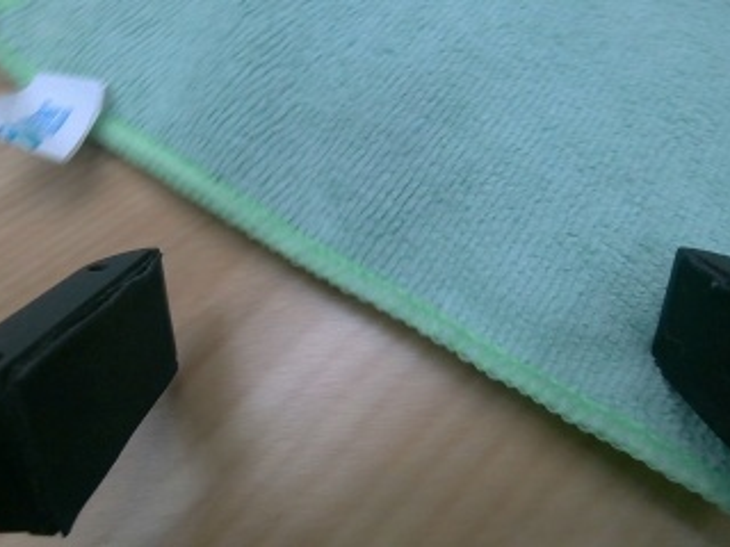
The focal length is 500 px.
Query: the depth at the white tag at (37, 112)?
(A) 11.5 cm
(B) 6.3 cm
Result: A
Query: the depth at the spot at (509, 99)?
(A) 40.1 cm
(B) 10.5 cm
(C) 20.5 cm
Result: B
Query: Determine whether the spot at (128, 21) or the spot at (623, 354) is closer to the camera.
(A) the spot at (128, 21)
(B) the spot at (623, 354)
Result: B
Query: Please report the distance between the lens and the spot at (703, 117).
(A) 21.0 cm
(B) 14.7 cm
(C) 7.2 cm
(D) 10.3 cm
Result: D
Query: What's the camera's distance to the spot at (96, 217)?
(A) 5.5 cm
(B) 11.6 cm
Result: B
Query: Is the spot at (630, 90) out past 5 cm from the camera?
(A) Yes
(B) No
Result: A
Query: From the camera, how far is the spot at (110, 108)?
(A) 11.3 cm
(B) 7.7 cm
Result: A
